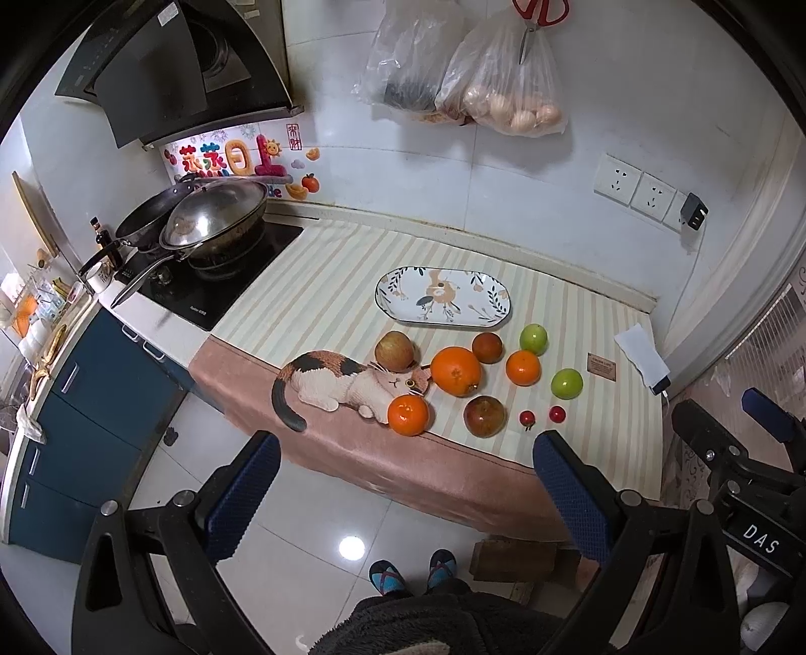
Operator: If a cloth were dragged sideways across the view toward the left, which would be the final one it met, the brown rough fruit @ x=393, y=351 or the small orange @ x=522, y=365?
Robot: the brown rough fruit
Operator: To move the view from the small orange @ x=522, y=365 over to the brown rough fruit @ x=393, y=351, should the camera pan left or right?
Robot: left
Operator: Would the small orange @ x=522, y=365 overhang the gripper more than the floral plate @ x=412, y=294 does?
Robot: no
